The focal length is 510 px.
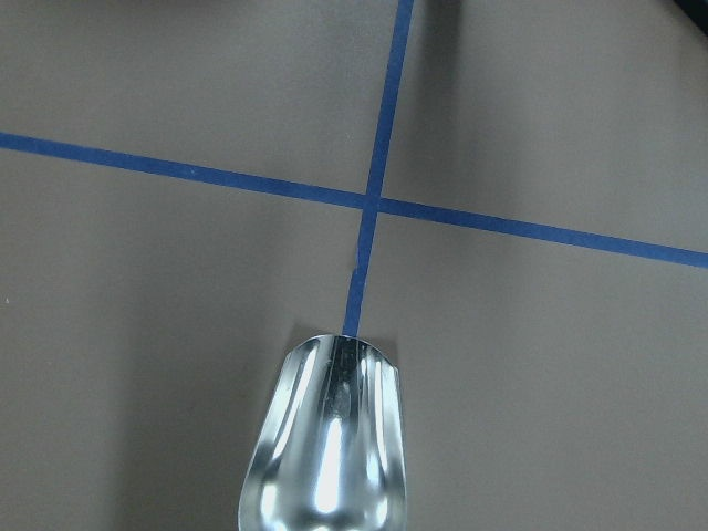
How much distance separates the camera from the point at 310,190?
0.337 meters

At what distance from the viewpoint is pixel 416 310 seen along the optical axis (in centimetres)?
34.0

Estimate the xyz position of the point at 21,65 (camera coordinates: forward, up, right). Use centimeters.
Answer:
(33.0, 12.8, -21.6)

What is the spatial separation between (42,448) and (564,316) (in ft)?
1.153

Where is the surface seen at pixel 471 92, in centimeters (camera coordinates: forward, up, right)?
(34.5, 11.6, 7.8)

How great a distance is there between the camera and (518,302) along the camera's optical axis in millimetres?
343

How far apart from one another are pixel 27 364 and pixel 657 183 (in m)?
0.434

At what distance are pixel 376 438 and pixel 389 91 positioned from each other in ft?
0.738

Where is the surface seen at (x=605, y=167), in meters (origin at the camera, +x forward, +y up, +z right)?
(0.348, 0.066, 0.170)

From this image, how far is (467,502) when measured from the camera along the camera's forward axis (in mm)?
339

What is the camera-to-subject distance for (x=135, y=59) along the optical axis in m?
0.333

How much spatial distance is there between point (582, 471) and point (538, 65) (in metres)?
0.276

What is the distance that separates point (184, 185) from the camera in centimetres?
33.4

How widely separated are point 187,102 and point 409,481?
0.951 feet

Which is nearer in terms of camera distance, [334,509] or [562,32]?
[334,509]

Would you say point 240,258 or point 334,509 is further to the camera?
point 240,258

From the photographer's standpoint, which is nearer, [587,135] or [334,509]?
[334,509]

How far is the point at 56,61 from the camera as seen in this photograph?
13.02 inches

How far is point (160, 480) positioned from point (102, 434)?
0.158ft

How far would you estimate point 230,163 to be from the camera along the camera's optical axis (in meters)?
0.335

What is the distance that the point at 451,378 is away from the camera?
0.340 m
